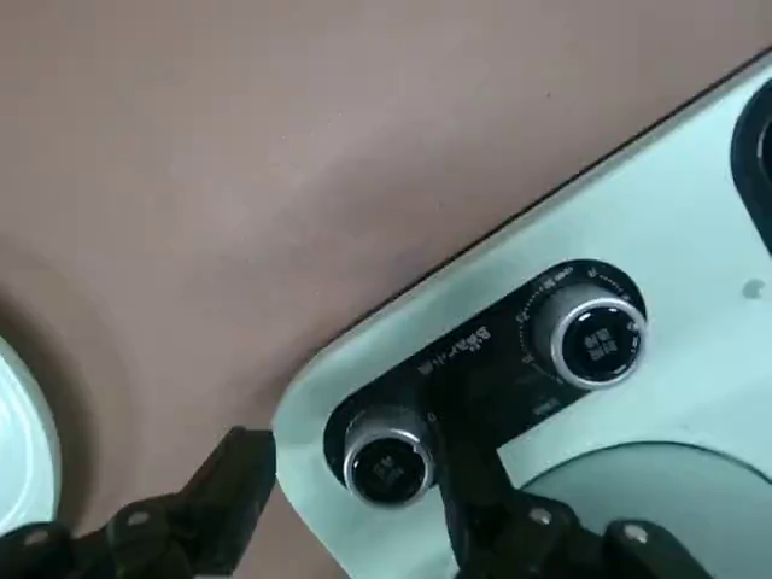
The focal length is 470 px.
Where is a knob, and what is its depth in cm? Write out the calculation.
Position in the image: (588, 331)
Edges: (537, 311), (637, 361)
Size in pixels = sqrt((637 - 537)^2 + (361 - 311)^2) = 112 px
Real size: about 3.6 cm
Depth = focal length * real size / size in pixels = 470 * 3.6 / 112 = 15.1 cm
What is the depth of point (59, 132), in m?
0.210
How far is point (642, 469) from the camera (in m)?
0.168
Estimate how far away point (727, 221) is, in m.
0.163
